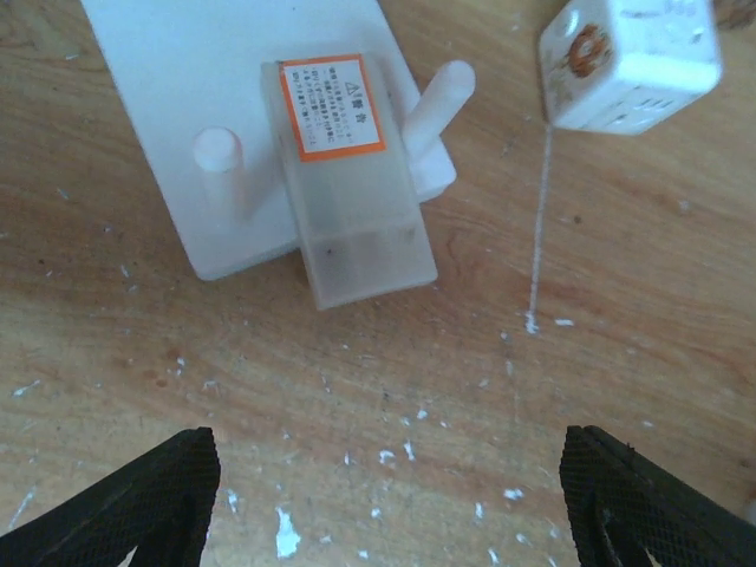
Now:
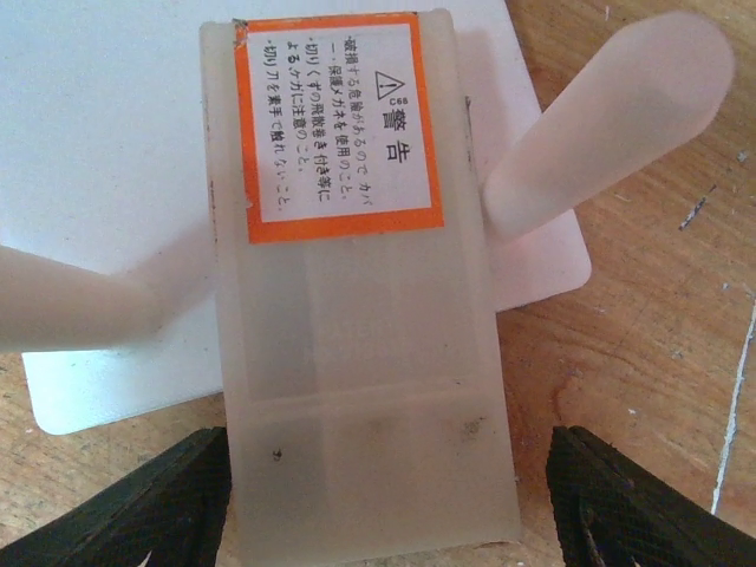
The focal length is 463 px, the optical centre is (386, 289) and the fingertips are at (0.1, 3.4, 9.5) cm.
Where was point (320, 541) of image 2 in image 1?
[351, 286]
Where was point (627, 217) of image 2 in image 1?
[473, 152]
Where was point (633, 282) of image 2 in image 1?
[481, 185]
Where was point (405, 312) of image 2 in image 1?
[375, 188]
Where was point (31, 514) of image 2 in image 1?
[182, 331]
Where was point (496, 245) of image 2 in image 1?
[410, 163]
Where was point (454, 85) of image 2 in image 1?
[382, 88]
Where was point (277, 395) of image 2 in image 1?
[324, 227]
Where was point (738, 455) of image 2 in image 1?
[542, 267]
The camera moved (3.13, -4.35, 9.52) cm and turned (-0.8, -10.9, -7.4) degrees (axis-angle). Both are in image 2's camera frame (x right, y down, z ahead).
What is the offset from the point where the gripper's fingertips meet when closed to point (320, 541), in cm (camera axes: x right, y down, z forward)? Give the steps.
In image 1: (351, 286)
Lens distortion: small
Without the rotation = (351, 286) rotated by (0.8, 10.9, 7.4) degrees = (440, 281)
Parallax in y = 281 - 541 = -260 px
Pixels from centre = 281 - 289 = -8 px
Depth = (focal length * move down - pixels from centre * move ahead) / parallax = (463 * (-4.35) - (-8) * 9.52) / (-260) = (-2014.05 - (-76.16)) / (-260) = -1937.89 / (-260) = 7.5 cm
Right of the camera = (x - centre x) * depth / focal length = (320 - 386) * 7.5 / 463 = -1.1 cm
Down from the camera = (y - centre y) * depth / focal length = (541 - 289) * 7.5 / 463 = 4.1 cm
From the fingertips = (right, down, depth) - fingertips = (-1.1, 4.1, 7.5) - (0.1, 3.4, 9.5) = (-1.2, 0.7, -2.0) cm
Between the fingers? yes
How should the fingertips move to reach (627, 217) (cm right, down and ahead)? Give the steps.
In image 1: (473, 152)
Lens distortion: small
Without the rotation = (473, 152) rotated by (0.8, 10.9, 7.4) degrees = (588, 156)
Parallax in y = 156 - 217 = -61 px
Pixels from centre = 156 - 289 = -133 px
Depth = (focal length * move down - pixels from centre * move ahead) / parallax = (463 * (-4.35) - (-133) * 9.52) / (-61) = (-2014.05 - (-1266.16)) / (-61) = -747.89 / (-61) = 12.3 cm
Right of the camera = (x - centre x) * depth / focal length = (627 - 386) * 12.3 / 463 = 6.4 cm
Down from the camera = (y - centre y) * depth / focal length = (217 - 289) * 12.3 / 463 = -1.9 cm
From the fingertips = (right, down, depth) - fingertips = (6.4, -1.9, 12.3) - (0.1, 3.4, 9.5) = (6.3, -5.3, 2.8) cm
Between the fingers? no
